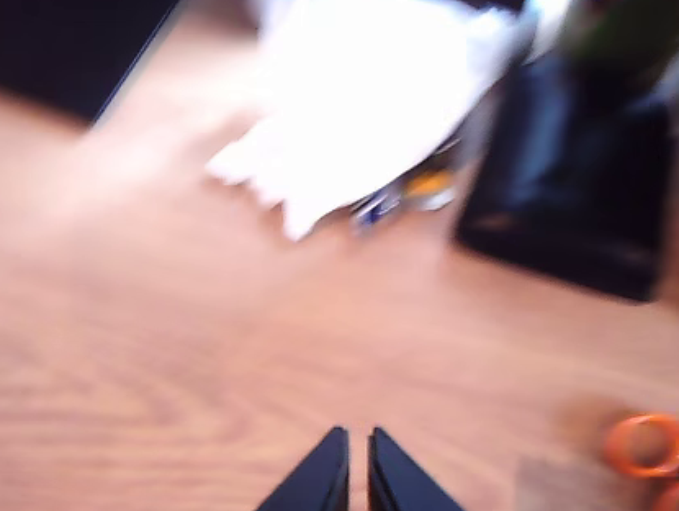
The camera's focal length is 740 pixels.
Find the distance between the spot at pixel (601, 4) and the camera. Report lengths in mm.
About 336 mm.
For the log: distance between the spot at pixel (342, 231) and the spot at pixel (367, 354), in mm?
About 62 mm.
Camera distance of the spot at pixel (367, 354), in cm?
About 31.5 cm.
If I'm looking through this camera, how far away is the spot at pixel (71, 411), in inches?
About 11.8 in.
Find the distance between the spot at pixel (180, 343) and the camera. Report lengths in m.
About 0.316 m.
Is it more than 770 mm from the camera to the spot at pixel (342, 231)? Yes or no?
No.
